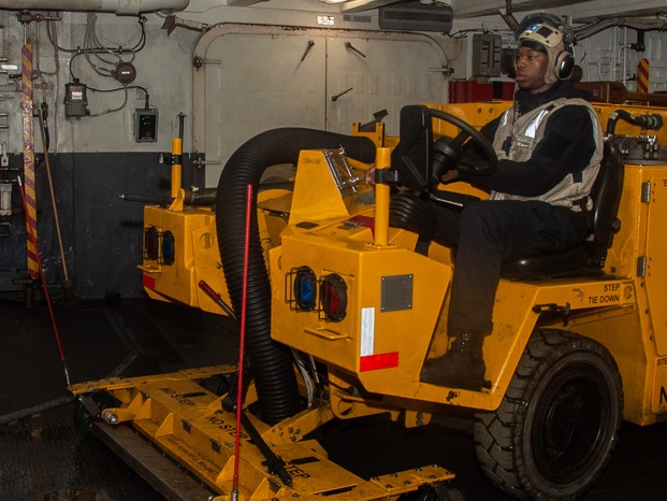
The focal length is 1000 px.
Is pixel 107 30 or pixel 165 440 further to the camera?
pixel 107 30

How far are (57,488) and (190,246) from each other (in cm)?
141

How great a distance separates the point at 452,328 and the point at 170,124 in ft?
22.2

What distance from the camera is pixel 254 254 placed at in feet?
15.8

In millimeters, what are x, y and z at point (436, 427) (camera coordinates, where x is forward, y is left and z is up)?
(6285, -652, -1117)

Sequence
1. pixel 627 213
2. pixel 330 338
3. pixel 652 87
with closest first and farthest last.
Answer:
pixel 330 338 < pixel 627 213 < pixel 652 87

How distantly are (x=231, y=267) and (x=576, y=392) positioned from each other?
1821 mm

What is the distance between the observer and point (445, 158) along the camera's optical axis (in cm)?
440

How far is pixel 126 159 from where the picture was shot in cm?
1059

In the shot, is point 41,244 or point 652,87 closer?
point 41,244

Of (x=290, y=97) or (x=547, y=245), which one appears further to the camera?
(x=290, y=97)

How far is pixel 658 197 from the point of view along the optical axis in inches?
199

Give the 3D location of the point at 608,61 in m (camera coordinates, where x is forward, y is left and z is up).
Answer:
(12.34, -3.42, 2.35)

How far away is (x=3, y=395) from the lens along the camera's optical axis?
682 centimetres

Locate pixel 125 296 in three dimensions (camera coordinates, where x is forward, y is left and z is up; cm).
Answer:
(1074, 221, -49)

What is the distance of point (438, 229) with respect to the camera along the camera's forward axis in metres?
4.73

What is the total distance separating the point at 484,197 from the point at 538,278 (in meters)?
0.95

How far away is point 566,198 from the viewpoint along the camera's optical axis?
4848 mm

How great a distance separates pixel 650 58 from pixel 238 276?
9.49m

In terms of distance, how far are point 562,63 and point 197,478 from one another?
2.72 metres

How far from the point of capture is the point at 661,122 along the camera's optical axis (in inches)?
222

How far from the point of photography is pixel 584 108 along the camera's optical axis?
479 centimetres

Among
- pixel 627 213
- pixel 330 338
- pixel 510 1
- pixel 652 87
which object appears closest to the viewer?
pixel 330 338
